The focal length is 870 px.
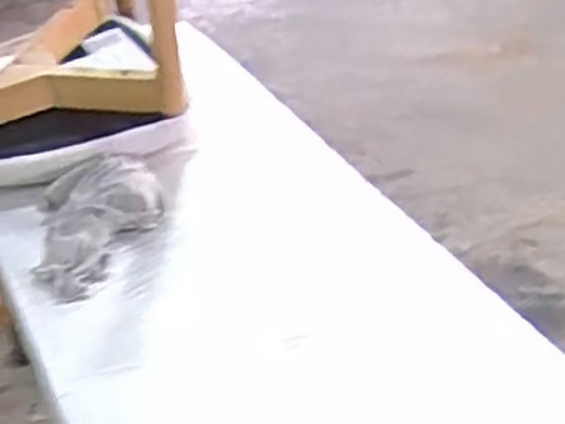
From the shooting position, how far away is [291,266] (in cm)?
106.8

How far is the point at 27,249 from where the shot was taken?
3.630ft

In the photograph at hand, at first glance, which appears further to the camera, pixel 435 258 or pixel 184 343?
pixel 435 258

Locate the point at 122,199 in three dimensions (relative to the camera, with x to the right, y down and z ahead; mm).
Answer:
(-214, -17, 1148)

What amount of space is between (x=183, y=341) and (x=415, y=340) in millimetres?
260

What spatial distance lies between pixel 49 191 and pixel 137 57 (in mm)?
347

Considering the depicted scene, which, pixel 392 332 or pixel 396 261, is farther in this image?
pixel 396 261

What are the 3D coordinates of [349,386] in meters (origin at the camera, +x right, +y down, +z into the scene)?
(0.069, 0.183, 0.927)

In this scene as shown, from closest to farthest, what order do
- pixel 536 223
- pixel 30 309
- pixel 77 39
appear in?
pixel 30 309
pixel 77 39
pixel 536 223

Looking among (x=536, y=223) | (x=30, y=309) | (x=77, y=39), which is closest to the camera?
(x=30, y=309)

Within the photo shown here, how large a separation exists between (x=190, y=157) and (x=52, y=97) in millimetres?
220

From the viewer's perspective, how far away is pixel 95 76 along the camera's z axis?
1.214 metres

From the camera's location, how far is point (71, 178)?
1.191 m

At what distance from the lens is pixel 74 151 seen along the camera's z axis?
46.57 inches

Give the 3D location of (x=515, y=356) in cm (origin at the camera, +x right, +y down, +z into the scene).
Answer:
(24.9, 15.5, 96.8)

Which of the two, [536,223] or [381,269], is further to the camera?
[536,223]

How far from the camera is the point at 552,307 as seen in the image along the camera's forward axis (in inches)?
76.50

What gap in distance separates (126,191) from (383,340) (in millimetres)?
405

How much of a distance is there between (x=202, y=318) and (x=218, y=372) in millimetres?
85

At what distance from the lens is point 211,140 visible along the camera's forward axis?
1.307m

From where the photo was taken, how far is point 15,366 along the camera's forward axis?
1.860 meters

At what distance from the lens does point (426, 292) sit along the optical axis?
3.479 ft

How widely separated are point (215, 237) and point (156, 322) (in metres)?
0.146
